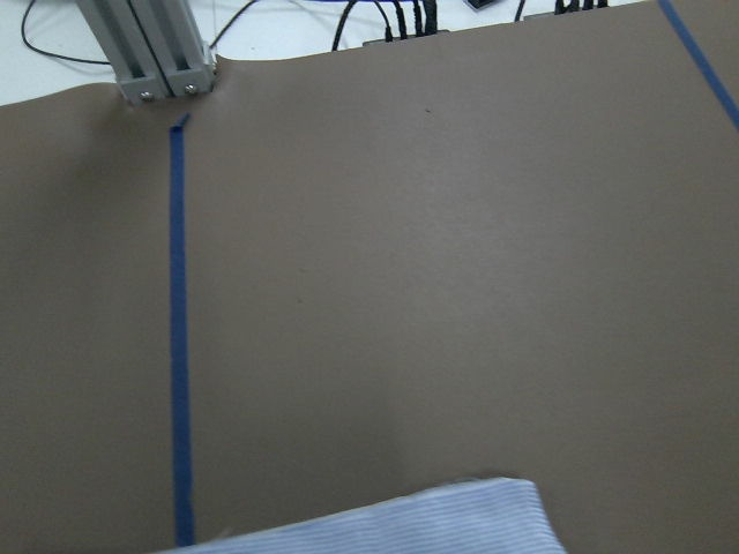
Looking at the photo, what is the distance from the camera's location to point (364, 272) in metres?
0.336

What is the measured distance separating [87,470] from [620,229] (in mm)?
345

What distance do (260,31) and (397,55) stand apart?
248mm

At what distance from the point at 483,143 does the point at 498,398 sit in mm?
183

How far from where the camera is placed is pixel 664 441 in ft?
0.926

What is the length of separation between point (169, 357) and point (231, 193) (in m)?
0.120

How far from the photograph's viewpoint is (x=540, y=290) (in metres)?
0.326

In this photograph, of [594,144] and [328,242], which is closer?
[328,242]

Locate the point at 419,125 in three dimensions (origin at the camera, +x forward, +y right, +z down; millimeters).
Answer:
(390, 36, -110)

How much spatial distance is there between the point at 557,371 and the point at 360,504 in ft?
0.428

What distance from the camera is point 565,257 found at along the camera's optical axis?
1.101 ft

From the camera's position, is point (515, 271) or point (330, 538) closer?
point (330, 538)

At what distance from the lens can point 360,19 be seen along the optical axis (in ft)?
1.966

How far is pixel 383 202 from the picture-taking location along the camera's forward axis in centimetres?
36.0

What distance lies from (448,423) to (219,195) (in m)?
0.213

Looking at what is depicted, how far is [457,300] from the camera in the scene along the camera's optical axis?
325 mm

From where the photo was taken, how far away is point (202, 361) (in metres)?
0.312

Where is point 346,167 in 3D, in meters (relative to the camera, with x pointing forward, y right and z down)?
(0.374, -0.017, -0.075)

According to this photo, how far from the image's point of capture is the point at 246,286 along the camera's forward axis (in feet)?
1.097

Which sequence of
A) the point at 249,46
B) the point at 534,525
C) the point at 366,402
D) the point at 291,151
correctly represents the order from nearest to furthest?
1. the point at 534,525
2. the point at 366,402
3. the point at 291,151
4. the point at 249,46

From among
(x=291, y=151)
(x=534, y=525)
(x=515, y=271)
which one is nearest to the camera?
(x=534, y=525)

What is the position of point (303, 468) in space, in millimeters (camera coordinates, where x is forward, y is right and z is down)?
(283, -36, 102)

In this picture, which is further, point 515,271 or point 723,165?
point 723,165
